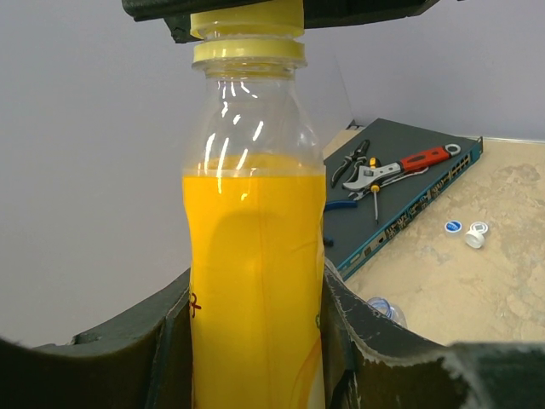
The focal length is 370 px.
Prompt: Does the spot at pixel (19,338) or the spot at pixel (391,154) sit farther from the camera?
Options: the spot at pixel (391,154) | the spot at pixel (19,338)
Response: the spot at pixel (391,154)

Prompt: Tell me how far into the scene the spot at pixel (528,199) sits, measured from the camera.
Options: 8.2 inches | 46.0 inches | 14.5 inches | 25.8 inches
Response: 25.8 inches

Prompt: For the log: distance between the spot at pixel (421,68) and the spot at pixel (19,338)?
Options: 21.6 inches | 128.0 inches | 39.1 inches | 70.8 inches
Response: 39.1 inches

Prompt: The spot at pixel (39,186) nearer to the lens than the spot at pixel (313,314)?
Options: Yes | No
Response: No

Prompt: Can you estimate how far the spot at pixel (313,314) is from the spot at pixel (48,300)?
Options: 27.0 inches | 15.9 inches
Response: 27.0 inches

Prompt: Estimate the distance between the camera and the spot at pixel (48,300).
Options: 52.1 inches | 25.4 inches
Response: 25.4 inches

